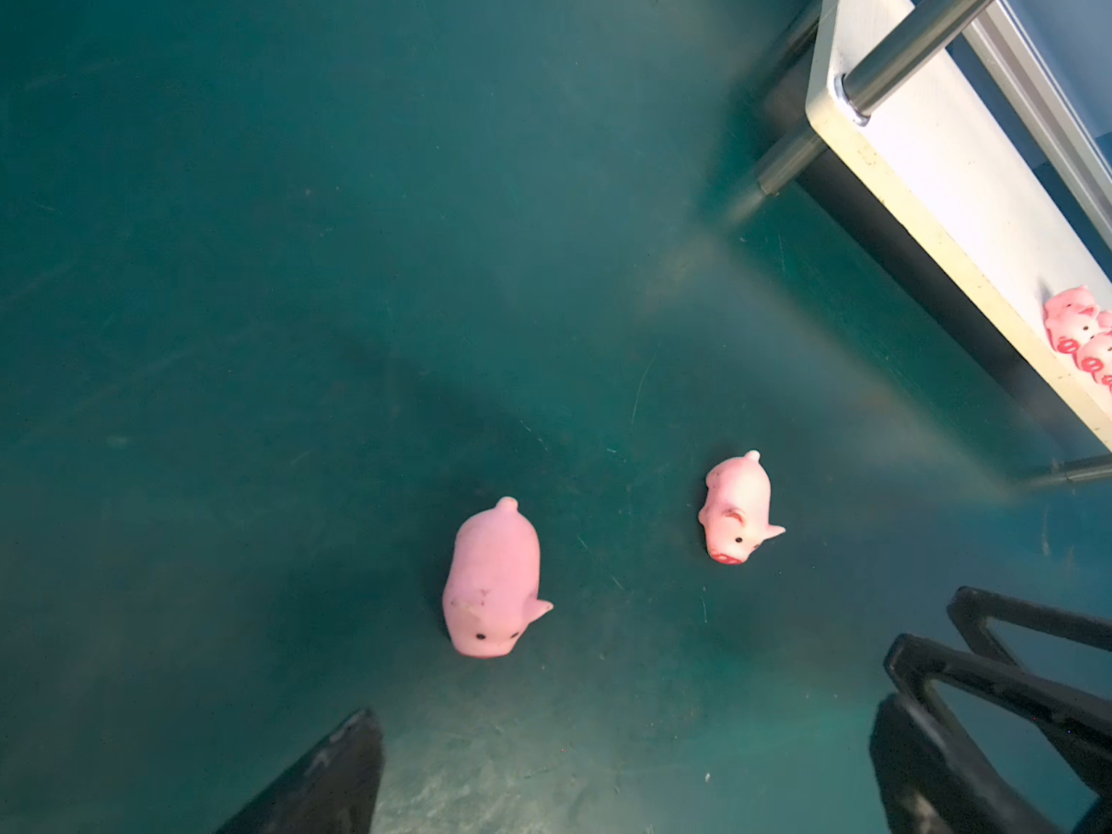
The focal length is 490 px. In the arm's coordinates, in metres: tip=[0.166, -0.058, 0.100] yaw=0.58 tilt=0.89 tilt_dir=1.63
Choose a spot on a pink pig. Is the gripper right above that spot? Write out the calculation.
Pink pig: pixel (492, 605)
Where the gripper would land: (478, 663)
Gap right in the image: about -0.005 m, ignoring height (the point only appears right of the landing spot because of the viewpoint)
Gap up in the image: about 0.019 m
Image right, in the arm's axes = (cos(yaw), sin(yaw)) = (cos(0.58), sin(0.58)) = (0.836, 0.548)
Image up, in the arm's axes = (-sin(yaw), cos(yaw)) = (-0.548, 0.836)
Move = gap right * image right + gap up * image up = -0.005 * (0.836, 0.548) + 0.019 * (-0.548, 0.836) = (-0.015, 0.013) m
New position = tip + move = (0.166, -0.058) + (-0.015, 0.013) = (0.151, -0.045) m
Distance to move = sqrt((-0.015)^2 + 0.013^2) = 0.01985 m
Lined up (within 0.02 m)? 0.01985 < 0.02, so yes
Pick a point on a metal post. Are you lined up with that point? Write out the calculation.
Metal post: pixel (917, 38)
Where the gripper would land: (478, 663)
Gap right in the image: about 0.161 m
Gap up in the image: about 0.264 m
Image right, in the arm's axes = (cos(yaw), sin(yaw)) = (cos(0.58), sin(0.58)) = (0.836, 0.548)
Image up, in the arm's axes = (-sin(yaw), cos(yaw)) = (-0.548, 0.836)
Move = gap right * image right + gap up * image up = 0.161 * (0.836, 0.548) + 0.264 * (-0.548, 0.836) = (-0.010, 0.309) m
New position = tip + move = (0.166, -0.058) + (-0.010, 0.309) = (0.156, 0.251) m
Distance to move = sqrt((-0.010)^2 + 0.309^2) = 0.309 m
Lined up (within 0.02 m)? 0.309 >= 0.02, so no
